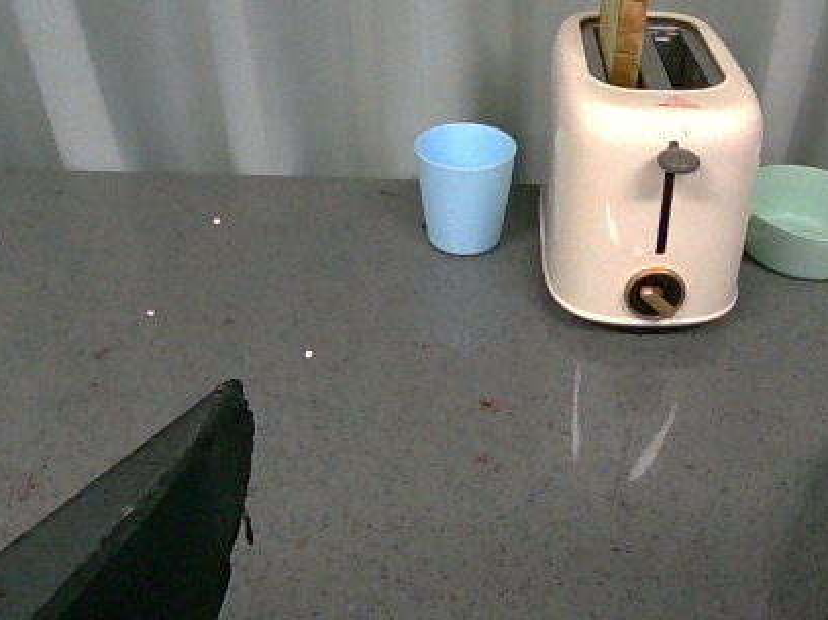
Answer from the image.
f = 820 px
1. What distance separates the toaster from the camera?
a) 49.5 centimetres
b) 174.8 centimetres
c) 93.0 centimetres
a
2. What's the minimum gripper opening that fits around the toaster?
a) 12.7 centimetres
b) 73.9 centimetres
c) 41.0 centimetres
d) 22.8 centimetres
a
